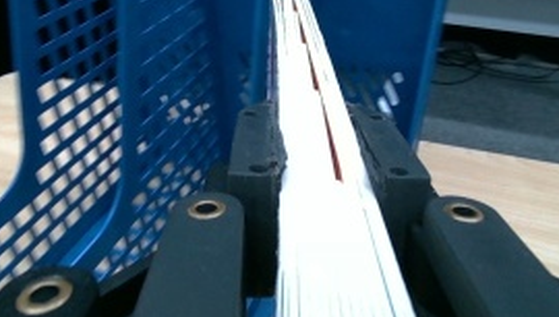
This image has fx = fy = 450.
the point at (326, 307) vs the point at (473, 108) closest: the point at (326, 307)
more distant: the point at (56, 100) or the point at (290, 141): the point at (56, 100)
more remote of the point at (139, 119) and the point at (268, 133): the point at (139, 119)
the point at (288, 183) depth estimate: 0.088 m
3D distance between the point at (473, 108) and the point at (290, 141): 1.722 m
